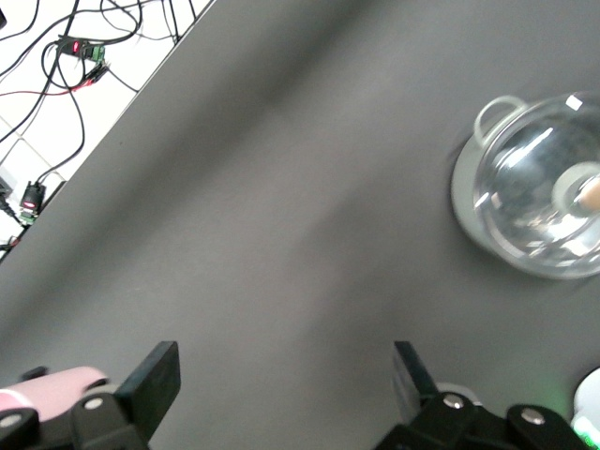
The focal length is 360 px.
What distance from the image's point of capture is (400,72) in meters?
0.596

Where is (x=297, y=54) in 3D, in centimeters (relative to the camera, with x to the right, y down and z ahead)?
(-0.9, -29.1, 61.3)

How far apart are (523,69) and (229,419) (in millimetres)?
848

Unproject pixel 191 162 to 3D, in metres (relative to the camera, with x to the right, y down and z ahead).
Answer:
(-0.206, -0.118, 0.672)

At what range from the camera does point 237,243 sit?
686mm

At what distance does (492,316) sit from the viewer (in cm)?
64.4

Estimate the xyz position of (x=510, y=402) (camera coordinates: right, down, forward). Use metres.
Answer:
(0.387, 0.328, 0.669)

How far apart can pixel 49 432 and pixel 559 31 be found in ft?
2.433

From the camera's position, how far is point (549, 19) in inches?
21.77

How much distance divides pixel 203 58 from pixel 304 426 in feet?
2.401

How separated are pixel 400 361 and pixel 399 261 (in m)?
0.535

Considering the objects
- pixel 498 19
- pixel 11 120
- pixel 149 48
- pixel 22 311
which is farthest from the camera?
pixel 22 311

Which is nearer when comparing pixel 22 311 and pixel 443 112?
pixel 443 112

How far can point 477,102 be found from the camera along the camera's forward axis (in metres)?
0.587

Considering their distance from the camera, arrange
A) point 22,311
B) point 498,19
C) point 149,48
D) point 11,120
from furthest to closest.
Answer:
point 22,311
point 11,120
point 149,48
point 498,19

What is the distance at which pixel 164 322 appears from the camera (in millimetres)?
738

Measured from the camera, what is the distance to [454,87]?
0.588 meters

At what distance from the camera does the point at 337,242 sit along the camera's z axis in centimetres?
66.0

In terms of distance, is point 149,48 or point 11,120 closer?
point 149,48

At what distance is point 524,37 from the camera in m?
0.562

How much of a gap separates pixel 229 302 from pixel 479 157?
504mm

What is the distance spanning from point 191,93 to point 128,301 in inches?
17.06

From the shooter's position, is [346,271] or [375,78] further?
[346,271]
